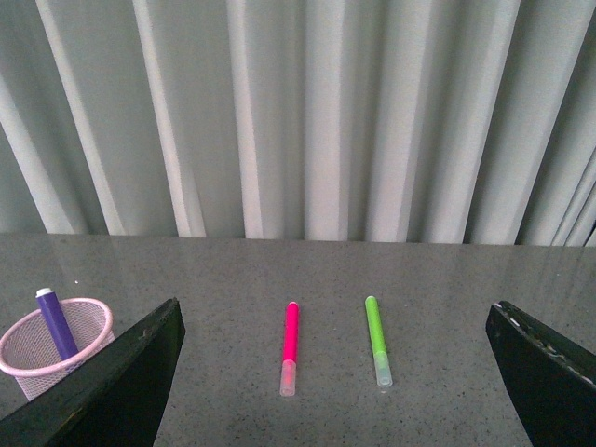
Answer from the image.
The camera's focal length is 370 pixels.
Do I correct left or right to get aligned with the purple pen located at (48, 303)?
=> Left, that's it.
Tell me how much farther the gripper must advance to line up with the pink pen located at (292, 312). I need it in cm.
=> 27.4 centimeters along the approach axis.
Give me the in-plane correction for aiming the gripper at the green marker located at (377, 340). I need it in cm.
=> You'd go 8.2 centimeters right and 25.7 centimeters down.
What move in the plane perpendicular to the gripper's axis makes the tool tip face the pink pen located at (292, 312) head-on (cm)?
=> Move 1.6 centimeters left and 25.5 centimeters down to align with the pink pen located at (292, 312).
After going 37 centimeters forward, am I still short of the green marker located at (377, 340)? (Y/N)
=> N
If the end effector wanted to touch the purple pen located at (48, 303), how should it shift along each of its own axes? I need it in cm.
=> The fingertips will meet the purple pen located at (48, 303) after a gripper-frame move of 23.5 centimeters left, 15.6 centimeters down and 17.8 centimeters forward.
